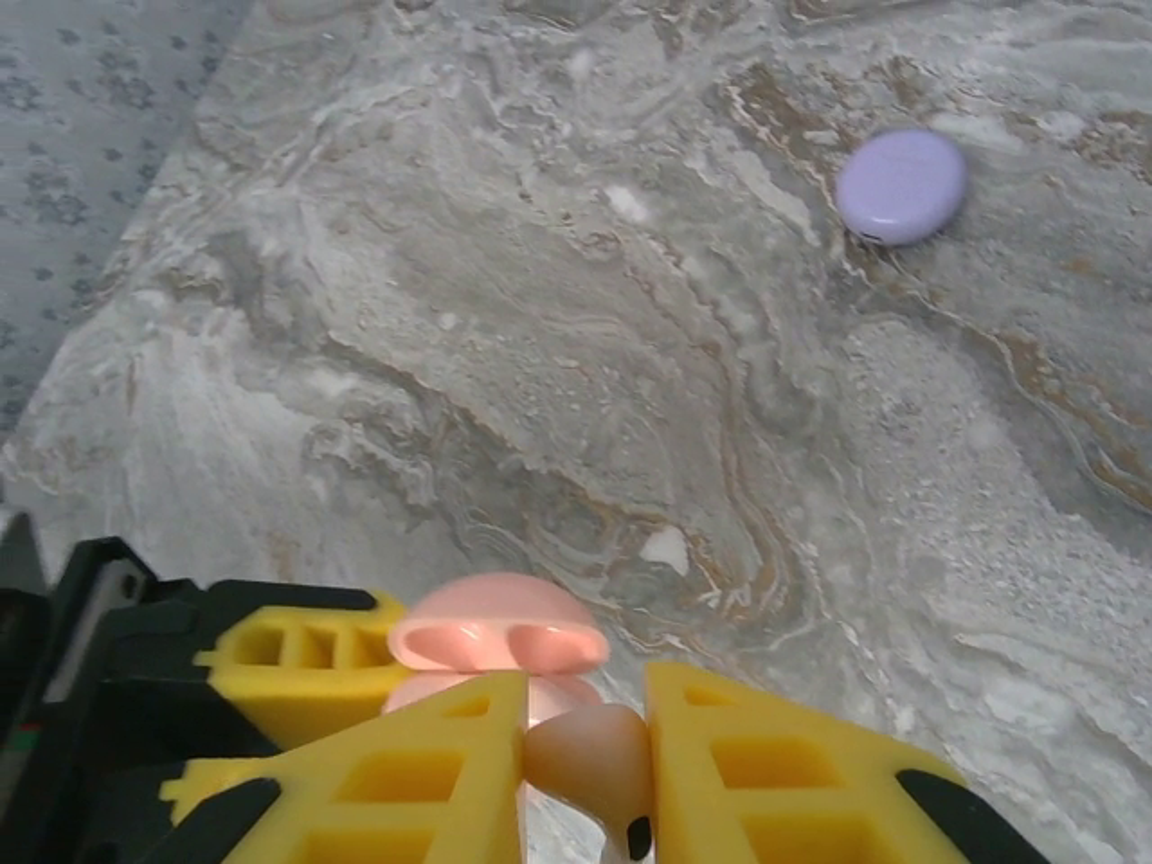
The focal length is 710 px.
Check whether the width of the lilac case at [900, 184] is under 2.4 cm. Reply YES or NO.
NO
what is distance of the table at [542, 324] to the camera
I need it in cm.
35.8 cm
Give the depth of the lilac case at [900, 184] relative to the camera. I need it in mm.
282 mm
